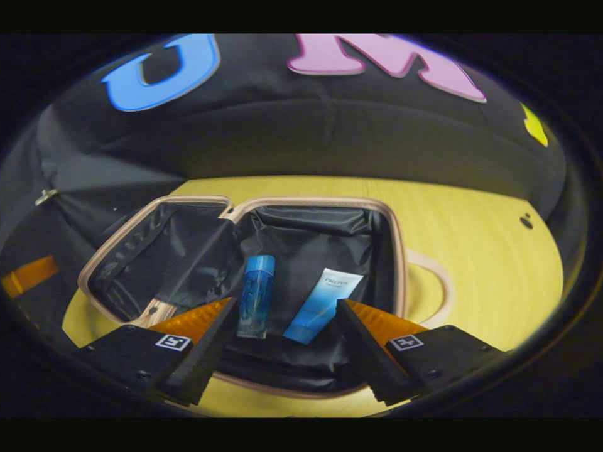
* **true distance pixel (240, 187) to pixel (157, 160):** 317 mm
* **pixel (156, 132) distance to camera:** 320 mm
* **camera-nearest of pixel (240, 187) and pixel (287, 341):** Pixel (287, 341)
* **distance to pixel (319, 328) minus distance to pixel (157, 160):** -239 mm
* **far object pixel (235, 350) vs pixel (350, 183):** Pixel (350, 183)
